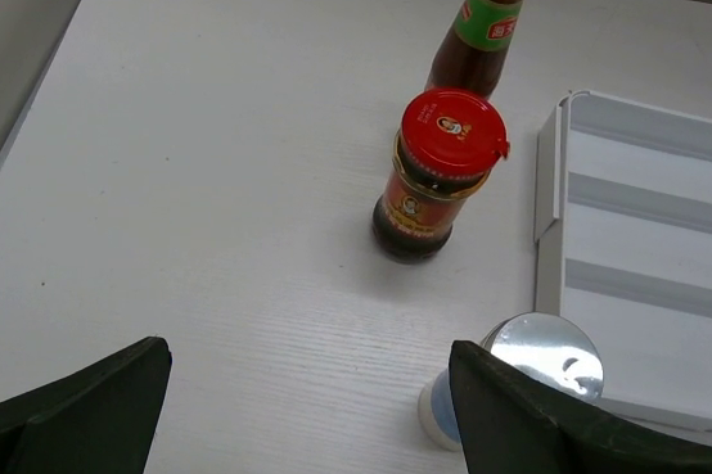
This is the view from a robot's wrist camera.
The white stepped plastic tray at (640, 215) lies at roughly 17.6 inches from the camera.
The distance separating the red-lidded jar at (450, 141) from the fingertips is 8.1 inches.
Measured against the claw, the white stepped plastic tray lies right.
